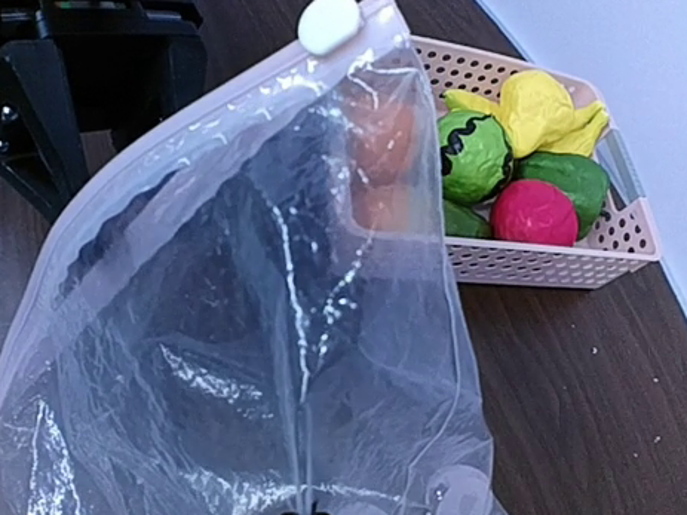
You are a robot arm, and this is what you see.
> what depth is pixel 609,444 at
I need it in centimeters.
38.1 cm.
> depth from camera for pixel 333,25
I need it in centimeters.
10.0 cm.
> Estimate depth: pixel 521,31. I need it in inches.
24.3 in.
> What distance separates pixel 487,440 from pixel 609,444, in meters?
0.132 m.
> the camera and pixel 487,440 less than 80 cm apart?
Yes.
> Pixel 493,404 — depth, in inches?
14.6 in.
